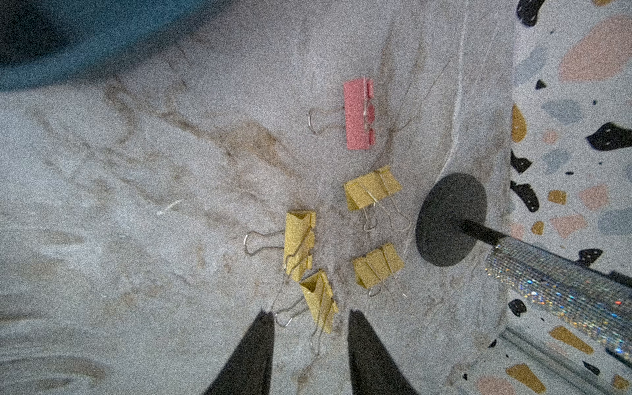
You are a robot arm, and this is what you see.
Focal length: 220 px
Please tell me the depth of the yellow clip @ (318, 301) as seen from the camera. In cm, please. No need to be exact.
20
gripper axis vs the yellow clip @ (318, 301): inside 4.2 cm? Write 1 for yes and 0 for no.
0
